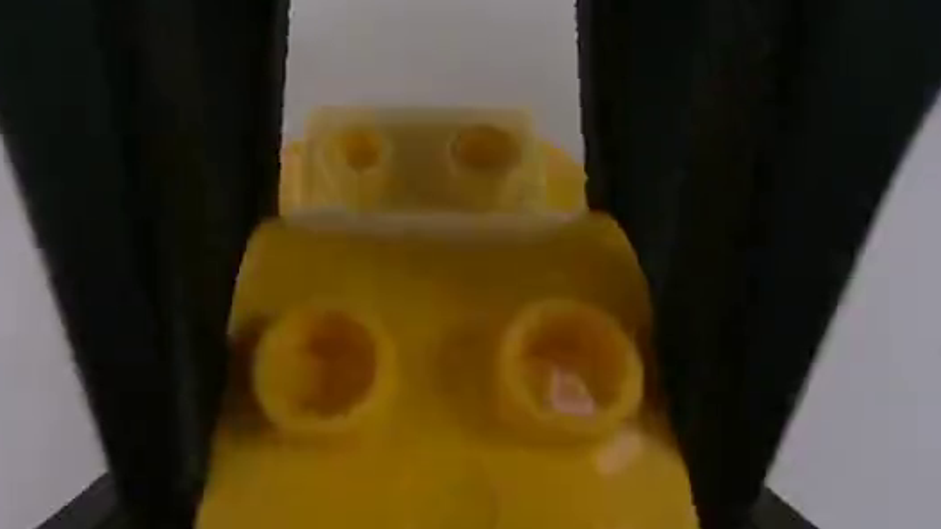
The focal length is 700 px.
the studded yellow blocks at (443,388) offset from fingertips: Right 1 mm, then up 37 mm, then back 29 mm.
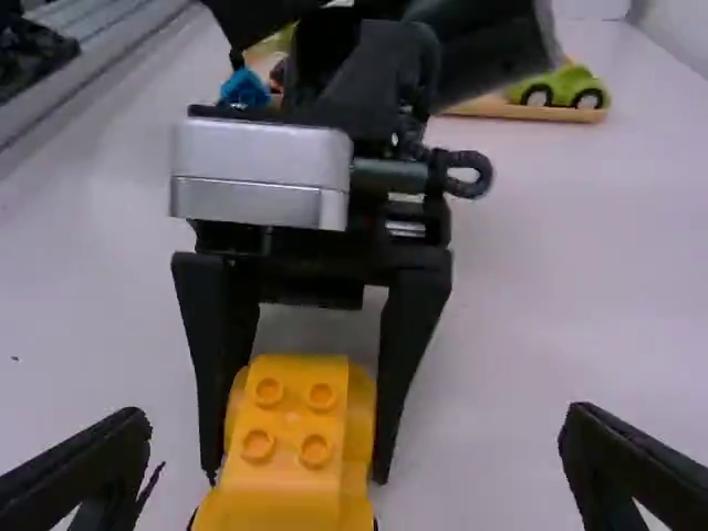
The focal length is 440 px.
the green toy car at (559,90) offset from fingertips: Right 192 mm, then up 49 mm, then forward 375 mm.
